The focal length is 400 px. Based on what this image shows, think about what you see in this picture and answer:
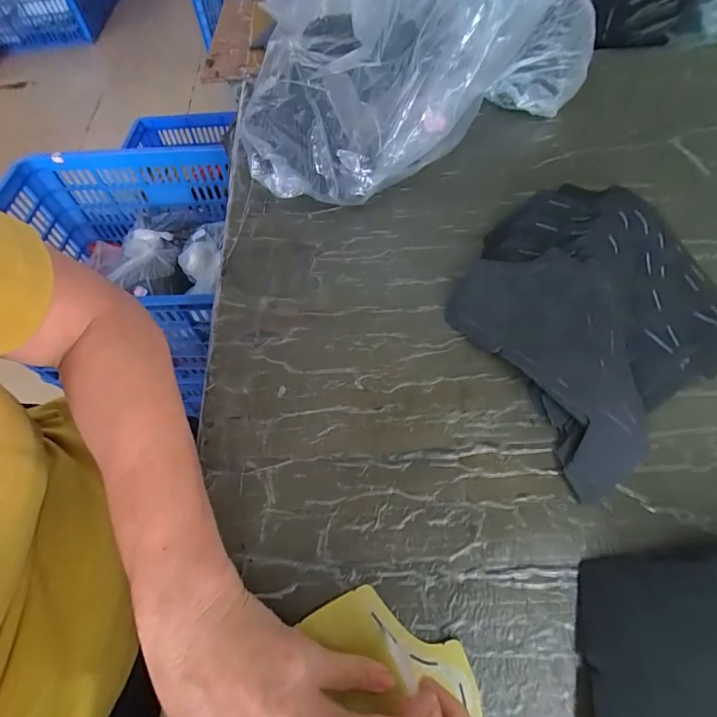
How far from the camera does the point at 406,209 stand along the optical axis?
42.8 centimetres

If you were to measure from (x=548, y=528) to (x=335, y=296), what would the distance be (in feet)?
0.803

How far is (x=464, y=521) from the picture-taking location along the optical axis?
0.293 meters

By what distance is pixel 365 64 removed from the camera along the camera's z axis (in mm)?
352

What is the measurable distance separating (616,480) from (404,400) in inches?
6.16

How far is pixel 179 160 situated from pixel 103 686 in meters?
0.866

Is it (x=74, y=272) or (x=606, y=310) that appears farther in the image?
(x=606, y=310)

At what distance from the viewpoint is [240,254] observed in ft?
1.303

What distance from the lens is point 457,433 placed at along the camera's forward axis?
0.322 m

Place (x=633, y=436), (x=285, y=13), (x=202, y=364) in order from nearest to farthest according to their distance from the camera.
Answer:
(x=633, y=436) < (x=285, y=13) < (x=202, y=364)

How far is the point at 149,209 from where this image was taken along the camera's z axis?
2.941 ft

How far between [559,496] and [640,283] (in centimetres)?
18.6

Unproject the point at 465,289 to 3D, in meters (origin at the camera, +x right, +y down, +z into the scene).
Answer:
(0.096, -0.064, 0.368)

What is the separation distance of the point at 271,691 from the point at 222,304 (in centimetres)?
28.0

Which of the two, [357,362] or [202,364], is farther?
[202,364]

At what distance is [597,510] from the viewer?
297 mm

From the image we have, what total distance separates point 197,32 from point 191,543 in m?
2.420

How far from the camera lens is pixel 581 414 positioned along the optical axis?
31.1 cm

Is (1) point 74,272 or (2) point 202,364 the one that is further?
(2) point 202,364

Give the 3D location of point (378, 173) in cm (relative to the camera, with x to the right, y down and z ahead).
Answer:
(1.9, -18.9, 39.7)

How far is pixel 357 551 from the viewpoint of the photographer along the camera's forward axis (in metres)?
0.282

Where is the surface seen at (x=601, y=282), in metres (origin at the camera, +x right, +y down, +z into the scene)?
(0.196, -0.064, 0.337)

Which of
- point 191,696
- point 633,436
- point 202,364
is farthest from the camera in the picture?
point 202,364
